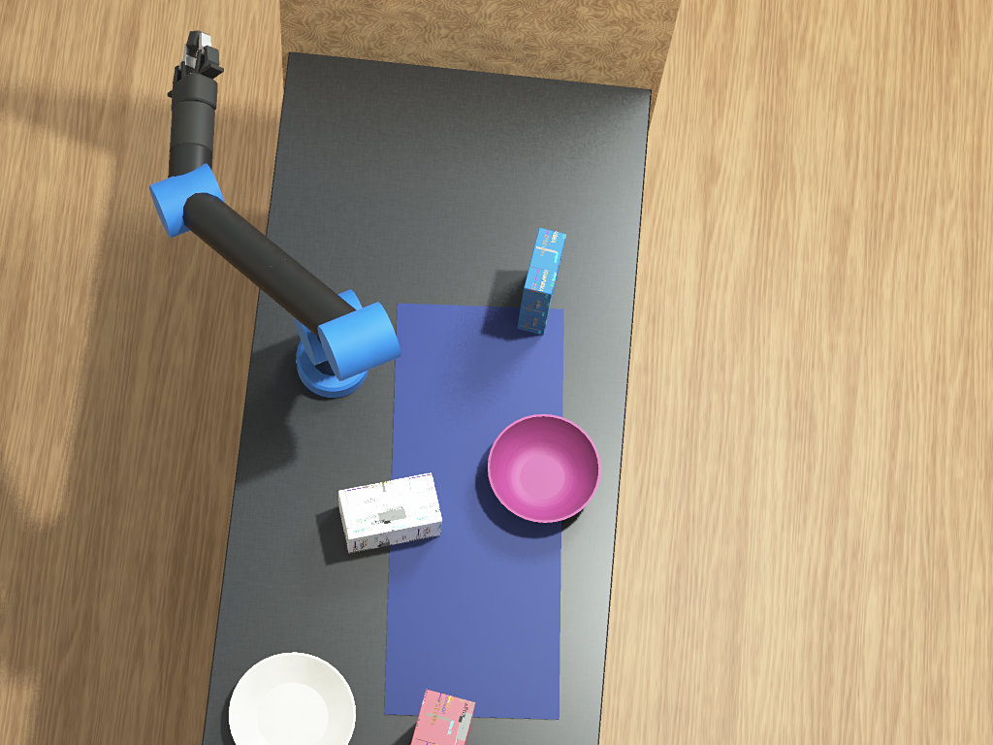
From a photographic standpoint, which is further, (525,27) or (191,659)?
(191,659)

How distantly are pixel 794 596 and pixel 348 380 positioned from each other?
98.7cm

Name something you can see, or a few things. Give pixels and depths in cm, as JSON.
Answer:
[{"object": "bowl", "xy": [544, 468], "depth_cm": 396.0}]

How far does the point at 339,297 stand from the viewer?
3.714 metres

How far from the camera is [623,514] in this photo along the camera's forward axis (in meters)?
4.627

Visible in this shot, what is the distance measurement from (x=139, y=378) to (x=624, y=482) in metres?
0.789

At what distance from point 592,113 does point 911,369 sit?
34.41 inches

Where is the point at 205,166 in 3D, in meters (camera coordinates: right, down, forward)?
(-0.389, -0.275, 3.904)

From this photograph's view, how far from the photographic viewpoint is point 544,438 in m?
3.965

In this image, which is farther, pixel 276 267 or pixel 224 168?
pixel 224 168

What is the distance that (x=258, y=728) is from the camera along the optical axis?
3.826 meters

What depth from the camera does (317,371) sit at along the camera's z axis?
3.957m

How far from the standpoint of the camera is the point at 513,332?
402.5cm

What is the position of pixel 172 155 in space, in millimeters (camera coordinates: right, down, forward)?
(-435, -291, 3924)

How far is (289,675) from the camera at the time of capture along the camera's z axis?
12.620ft

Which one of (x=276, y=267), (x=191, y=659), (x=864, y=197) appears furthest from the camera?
(x=864, y=197)

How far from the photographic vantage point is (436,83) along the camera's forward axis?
4142mm

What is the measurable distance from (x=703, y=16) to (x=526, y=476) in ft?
4.104
